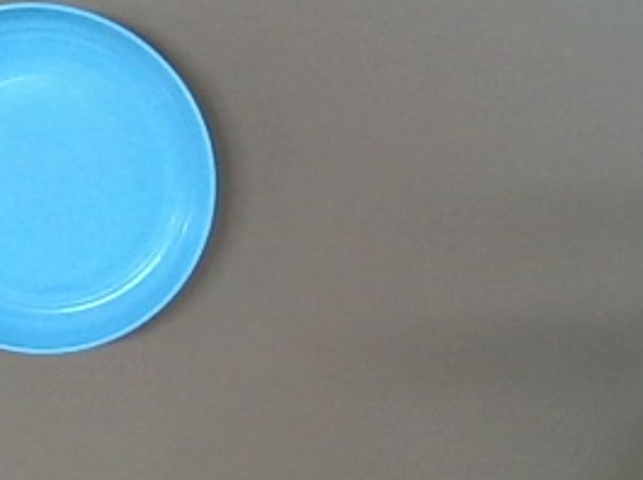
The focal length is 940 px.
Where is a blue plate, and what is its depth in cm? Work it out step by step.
Position in the image: (37, 151)
Edge pixels: (37, 6), (37, 352)
Span in pixels = 352 - 6 = 346 px
Real span ≈ 19.9 cm
Distance = focal length · real span / span in pixels = 940 · 19.9 / 346 = 54.1 cm
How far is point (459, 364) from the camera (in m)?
0.566
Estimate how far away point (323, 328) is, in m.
0.562
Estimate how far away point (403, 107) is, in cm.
53.4
